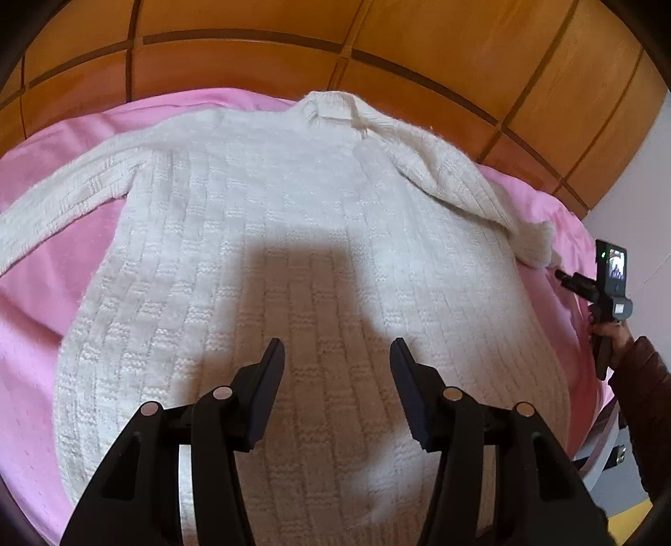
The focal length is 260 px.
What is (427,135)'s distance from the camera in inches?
9.45

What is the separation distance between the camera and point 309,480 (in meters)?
0.09

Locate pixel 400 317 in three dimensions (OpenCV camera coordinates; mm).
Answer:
(44, 23, 169)

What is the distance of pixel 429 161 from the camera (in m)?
0.24

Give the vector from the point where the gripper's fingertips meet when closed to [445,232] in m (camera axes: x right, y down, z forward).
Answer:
(0.109, -0.083, 0.104)

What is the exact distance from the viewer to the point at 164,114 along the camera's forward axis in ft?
0.93

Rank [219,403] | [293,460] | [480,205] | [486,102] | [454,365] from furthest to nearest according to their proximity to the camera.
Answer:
1. [486,102]
2. [480,205]
3. [454,365]
4. [293,460]
5. [219,403]

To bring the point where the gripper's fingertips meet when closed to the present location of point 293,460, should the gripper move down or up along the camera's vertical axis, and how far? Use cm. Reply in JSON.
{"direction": "down", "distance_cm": 4.8}

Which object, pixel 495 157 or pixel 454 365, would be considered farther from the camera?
pixel 495 157

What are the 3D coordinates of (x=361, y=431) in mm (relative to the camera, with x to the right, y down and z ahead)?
(14, 75, 115)

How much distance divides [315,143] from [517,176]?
69.0 centimetres

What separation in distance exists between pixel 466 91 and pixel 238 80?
0.48 meters

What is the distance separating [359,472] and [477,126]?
2.257ft

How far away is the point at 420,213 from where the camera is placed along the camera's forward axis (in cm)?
23.6

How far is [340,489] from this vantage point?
0.09m

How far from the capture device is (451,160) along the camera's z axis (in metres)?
0.23

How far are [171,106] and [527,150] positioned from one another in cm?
86.3

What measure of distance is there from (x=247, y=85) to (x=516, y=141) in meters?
0.67

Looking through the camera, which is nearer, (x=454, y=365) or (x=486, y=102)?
(x=454, y=365)

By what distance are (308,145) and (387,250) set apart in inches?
6.05

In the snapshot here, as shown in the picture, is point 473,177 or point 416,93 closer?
point 473,177

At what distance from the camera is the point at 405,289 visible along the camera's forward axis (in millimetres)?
185

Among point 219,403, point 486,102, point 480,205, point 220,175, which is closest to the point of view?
point 219,403

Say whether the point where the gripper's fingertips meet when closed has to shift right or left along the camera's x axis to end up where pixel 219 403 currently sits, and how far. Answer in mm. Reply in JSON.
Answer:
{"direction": "left", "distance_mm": 34}

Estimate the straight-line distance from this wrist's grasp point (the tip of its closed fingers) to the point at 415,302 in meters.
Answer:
0.08

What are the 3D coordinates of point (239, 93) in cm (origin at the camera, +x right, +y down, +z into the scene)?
(-17.1, -34.0, 35.0)

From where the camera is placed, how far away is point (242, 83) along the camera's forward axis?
1.235 ft
